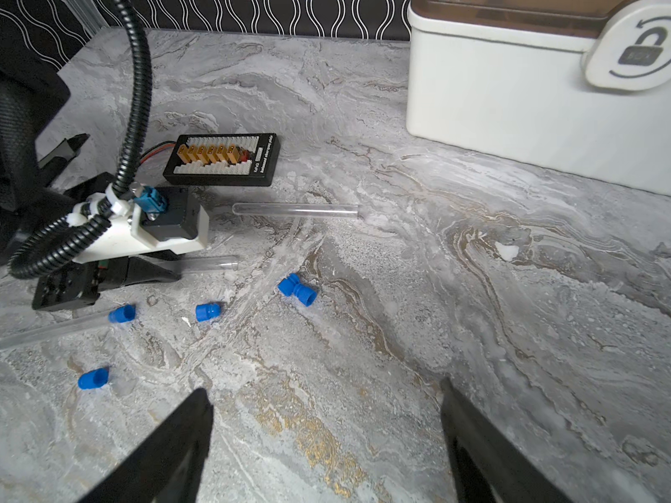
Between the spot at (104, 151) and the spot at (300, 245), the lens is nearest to the spot at (300, 245).
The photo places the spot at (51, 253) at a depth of 18 cm.
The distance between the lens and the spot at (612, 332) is 24 cm.
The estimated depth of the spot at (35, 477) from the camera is 24 cm.
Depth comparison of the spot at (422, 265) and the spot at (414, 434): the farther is the spot at (422, 265).
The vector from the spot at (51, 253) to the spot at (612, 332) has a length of 42 cm.
